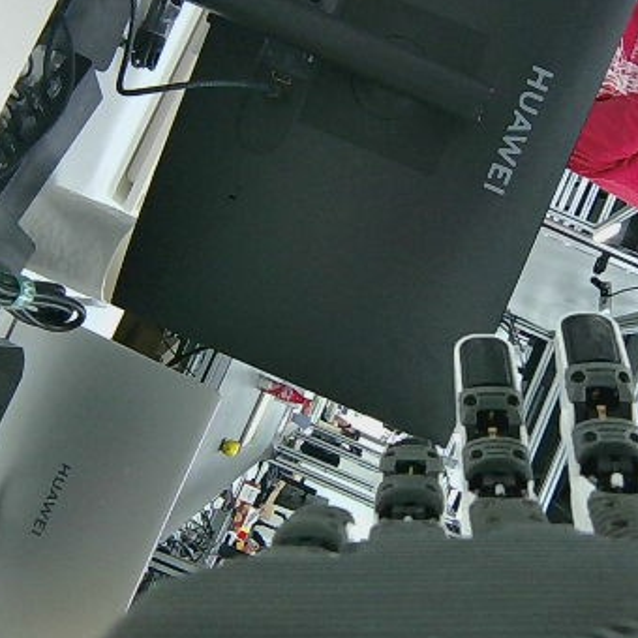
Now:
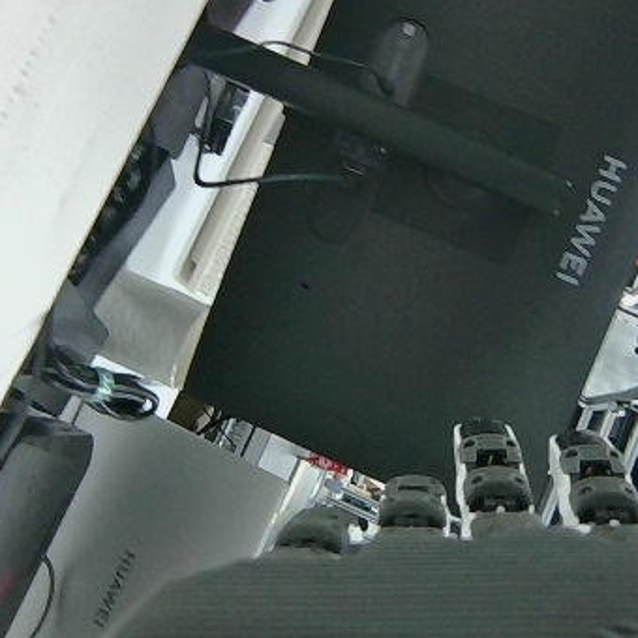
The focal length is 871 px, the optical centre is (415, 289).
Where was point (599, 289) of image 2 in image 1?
[524, 199]
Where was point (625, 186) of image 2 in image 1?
[552, 96]
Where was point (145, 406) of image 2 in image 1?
[71, 316]
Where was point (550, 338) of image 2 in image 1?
[476, 250]
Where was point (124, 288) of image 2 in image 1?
[51, 201]
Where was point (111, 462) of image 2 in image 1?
[45, 376]
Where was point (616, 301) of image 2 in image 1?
[541, 212]
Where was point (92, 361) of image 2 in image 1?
[18, 272]
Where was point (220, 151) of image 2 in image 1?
[152, 65]
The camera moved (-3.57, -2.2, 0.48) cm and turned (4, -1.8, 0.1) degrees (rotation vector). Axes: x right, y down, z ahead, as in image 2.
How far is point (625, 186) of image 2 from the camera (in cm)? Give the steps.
In image 1: (552, 96)
Lens distortion: small
Without the rotation = (552, 96) rotated by (-4, 1.8, -0.1) degrees = (578, 158)
Shift in x = 578 - 625 = -47 px
Pixels from centre = 578 - 415 = 163 px
Depth = (focal length * move right - pixels from centre * move ahead) / shift = (871 * (-3.57) - 163 * 0.48) / (-47) = (-3109.47 - 78.24) / (-47) = -3187.71 / (-47) = 67.8 cm
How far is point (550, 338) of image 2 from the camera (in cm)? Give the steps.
In image 1: (476, 250)
Lens distortion: small
Without the rotation = (476, 250) rotated by (-4, 1.8, -0.1) degrees = (504, 311)
Shift in x = 504 - 550 = -46 px
Pixels from centre = 504 - 415 = 89 px
Depth = (focal length * move right - pixels from centre * move ahead) / shift = (871 * (-3.57) - 89 * 0.48) / (-46) = (-3109.47 - 42.72) / (-46) = -3152.19 / (-46) = 68.5 cm
